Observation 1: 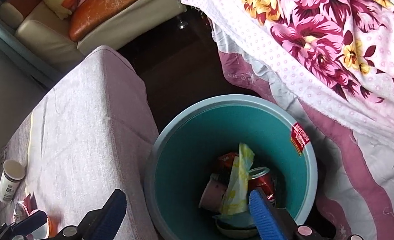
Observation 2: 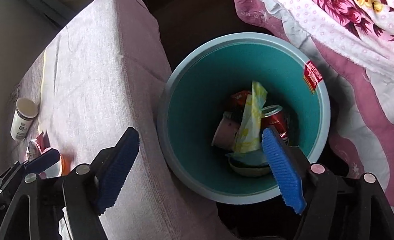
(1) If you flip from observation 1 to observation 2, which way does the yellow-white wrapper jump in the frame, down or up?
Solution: Up.
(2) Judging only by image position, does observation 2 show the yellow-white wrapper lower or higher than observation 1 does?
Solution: Higher.
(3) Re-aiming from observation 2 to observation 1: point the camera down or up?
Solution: Up.
